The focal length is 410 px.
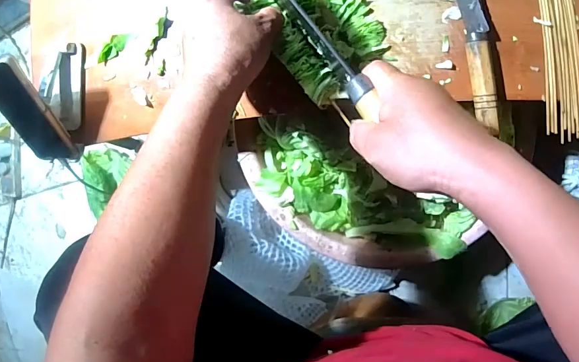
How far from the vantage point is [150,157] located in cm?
25.1

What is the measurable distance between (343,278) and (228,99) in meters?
0.459

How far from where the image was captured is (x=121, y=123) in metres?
0.448

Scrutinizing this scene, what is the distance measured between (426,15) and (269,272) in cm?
41.3

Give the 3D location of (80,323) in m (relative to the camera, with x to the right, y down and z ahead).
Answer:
(-0.113, 0.071, 0.186)

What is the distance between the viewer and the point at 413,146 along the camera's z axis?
24.1 cm

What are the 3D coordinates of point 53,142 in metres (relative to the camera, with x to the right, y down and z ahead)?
(-0.302, -0.056, 0.455)

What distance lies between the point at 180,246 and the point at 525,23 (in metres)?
0.380

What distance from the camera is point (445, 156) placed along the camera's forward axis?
231 mm

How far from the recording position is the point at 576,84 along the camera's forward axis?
340mm

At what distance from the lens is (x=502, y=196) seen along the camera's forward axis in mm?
214

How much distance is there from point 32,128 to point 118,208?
1.165 ft

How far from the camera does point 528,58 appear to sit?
0.351 m

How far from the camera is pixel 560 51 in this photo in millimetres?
337

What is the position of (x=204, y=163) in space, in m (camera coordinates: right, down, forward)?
(-0.057, -0.012, 0.269)

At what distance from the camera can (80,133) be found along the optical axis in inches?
18.22
